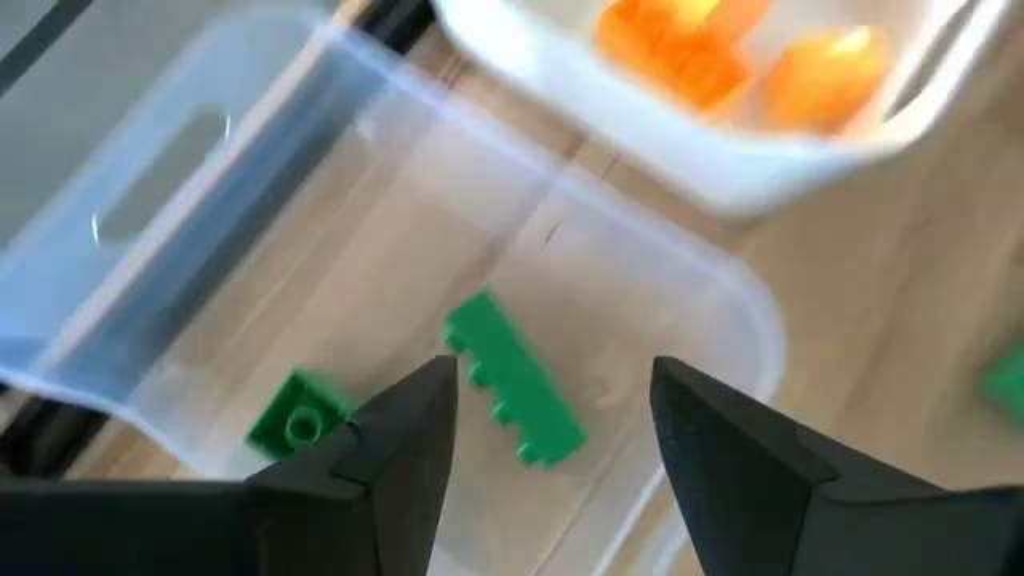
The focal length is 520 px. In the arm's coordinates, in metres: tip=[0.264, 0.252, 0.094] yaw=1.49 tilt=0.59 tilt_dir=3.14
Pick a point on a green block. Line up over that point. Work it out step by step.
Green block: at (482, 335)
Where the gripper would land: (556, 398)
Gap right in the image ≈ -0.026 m
Gap up in the image ≈ 0.022 m
Image right, in the arm's axes = (cos(yaw), sin(yaw)) = (cos(1.49), sin(1.49)) = (0.081, 0.997)
Image up, in the arm's axes = (-sin(yaw), cos(yaw)) = (-0.997, 0.081)
Move = gap right × image right + gap up × image up = -0.026 × (0.081, 0.997) + 0.022 × (-0.997, 0.081) = (-0.024, -0.024) m
New position = tip + move = (0.264, 0.252) + (-0.024, -0.024) = (0.240, 0.228) m
Distance to move = √((-0.024)² + (-0.024)²) = 0.034 m
Lined up before the move (within 0.02 m)? 0.034 ≥ 0.02, so no
